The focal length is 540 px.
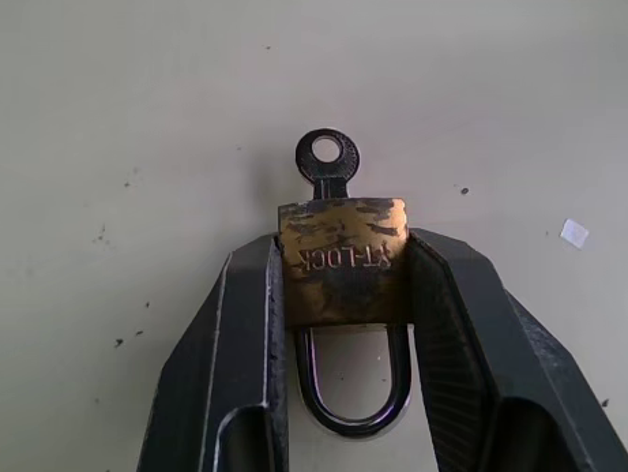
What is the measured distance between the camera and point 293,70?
4.79 inches

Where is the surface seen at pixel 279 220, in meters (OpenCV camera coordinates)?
(-0.006, -0.003, 0.097)

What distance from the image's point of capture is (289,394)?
100 millimetres

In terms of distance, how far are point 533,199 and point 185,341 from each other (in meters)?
0.084

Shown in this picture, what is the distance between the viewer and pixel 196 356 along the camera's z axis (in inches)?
2.63

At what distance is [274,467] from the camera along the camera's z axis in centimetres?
6.7

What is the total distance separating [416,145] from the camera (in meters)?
0.120

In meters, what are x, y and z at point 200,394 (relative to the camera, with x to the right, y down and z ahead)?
(-0.013, 0.018, 0.062)

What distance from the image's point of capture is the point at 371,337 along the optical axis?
0.339 ft

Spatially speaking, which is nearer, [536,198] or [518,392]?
[518,392]

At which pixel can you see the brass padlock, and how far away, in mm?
(341, 259), 93 mm

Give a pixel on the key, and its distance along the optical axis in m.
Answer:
[330, 161], 0.103 m

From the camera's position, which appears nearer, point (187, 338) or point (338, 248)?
point (187, 338)

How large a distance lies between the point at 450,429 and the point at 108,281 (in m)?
0.070

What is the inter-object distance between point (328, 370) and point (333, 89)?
0.061 m

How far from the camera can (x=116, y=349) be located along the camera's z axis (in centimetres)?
10.3

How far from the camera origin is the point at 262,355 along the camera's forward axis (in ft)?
0.218

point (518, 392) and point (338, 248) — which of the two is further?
point (338, 248)
